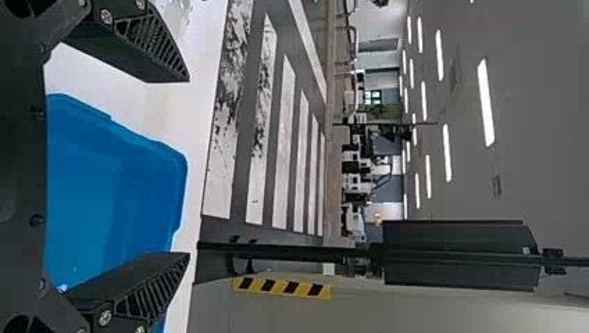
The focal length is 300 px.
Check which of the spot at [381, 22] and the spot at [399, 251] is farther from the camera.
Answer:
The spot at [381, 22]
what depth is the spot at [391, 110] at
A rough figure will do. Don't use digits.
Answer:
Seven hundred forty-three centimetres
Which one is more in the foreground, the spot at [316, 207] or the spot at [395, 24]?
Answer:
The spot at [316, 207]
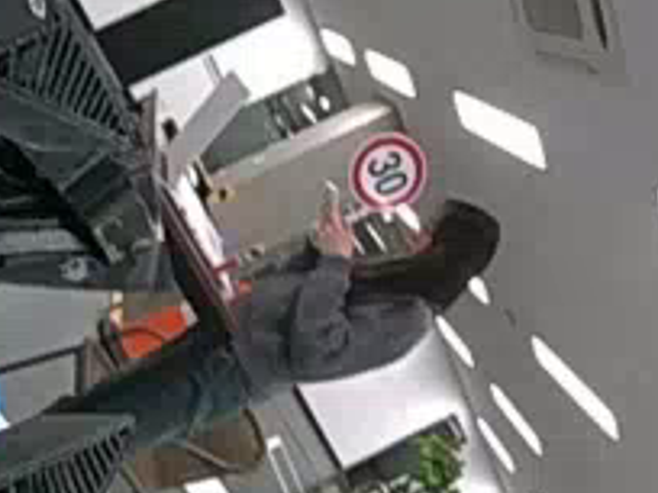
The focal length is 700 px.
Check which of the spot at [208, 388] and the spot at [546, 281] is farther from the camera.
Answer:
The spot at [546, 281]
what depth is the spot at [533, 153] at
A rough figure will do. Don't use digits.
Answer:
Four hundred twenty centimetres
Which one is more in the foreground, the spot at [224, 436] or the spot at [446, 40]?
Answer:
The spot at [224, 436]
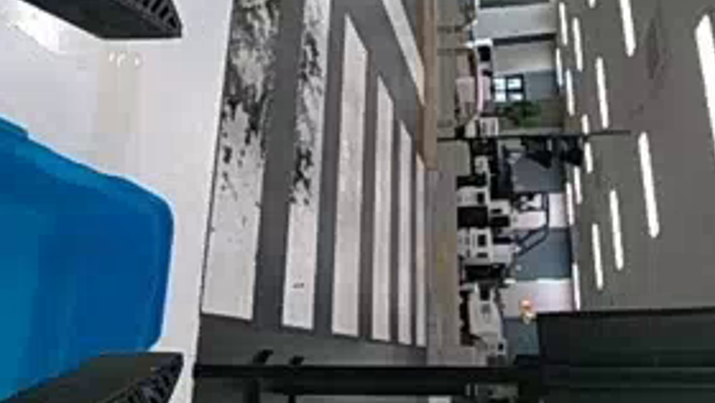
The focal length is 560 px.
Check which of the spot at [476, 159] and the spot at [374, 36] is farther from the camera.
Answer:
The spot at [476, 159]
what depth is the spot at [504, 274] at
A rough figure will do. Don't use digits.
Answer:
Seven hundred twenty-three centimetres
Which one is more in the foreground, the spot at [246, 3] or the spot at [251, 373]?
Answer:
The spot at [251, 373]
